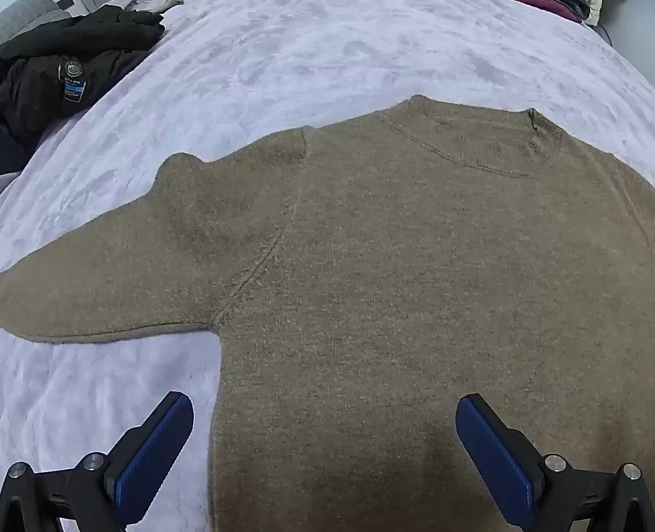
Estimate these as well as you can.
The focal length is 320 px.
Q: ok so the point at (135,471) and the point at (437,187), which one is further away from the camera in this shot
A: point at (437,187)
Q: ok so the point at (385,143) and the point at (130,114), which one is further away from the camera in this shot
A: point at (130,114)
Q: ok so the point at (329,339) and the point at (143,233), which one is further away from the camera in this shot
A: point at (143,233)
